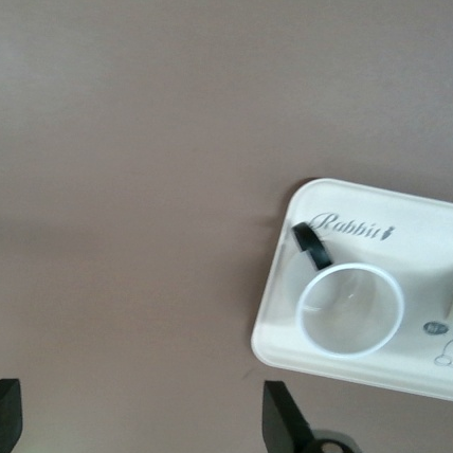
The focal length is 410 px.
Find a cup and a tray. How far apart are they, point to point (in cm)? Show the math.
Cup: at (350, 302), depth ≈ 44.8 cm
Tray: at (421, 238), depth ≈ 43.3 cm
Gap in the image plane ≈ 9.8 cm
Depth gap = 44.8 − 43.3 = 1.5 cm
Straight-line distance = √(gap in the image plane² + depth gap²) = √(9.8² + 1.5²) = 9.9 cm
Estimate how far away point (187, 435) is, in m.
0.526
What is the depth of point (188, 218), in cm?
44.3
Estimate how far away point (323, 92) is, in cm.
39.8
